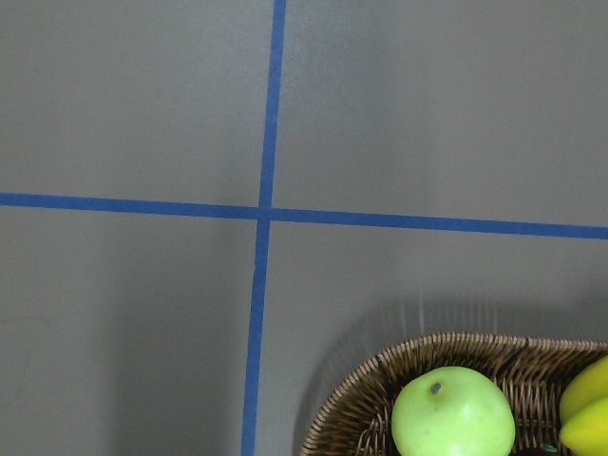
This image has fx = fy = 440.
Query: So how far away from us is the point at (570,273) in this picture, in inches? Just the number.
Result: 13.7
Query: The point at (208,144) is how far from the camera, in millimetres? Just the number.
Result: 351
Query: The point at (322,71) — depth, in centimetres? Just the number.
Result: 36.1
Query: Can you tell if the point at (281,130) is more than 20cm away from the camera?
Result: Yes.
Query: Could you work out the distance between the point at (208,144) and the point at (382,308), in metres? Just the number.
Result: 0.189
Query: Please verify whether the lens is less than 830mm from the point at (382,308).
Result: Yes.
